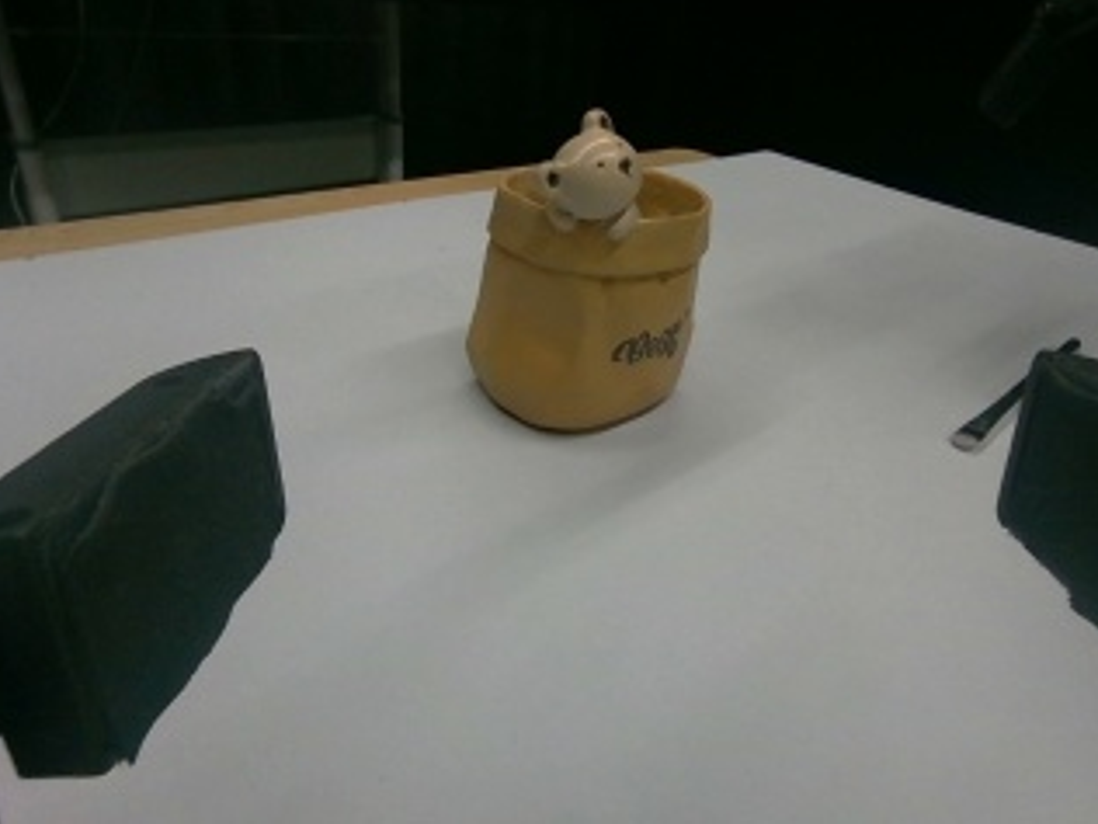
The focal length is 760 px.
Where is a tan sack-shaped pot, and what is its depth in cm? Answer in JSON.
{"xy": [585, 307], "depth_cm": 24.7}
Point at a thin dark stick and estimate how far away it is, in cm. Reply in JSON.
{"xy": [967, 436], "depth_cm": 30.2}
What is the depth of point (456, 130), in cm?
239.6
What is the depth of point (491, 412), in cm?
28.2
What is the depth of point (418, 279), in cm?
37.8
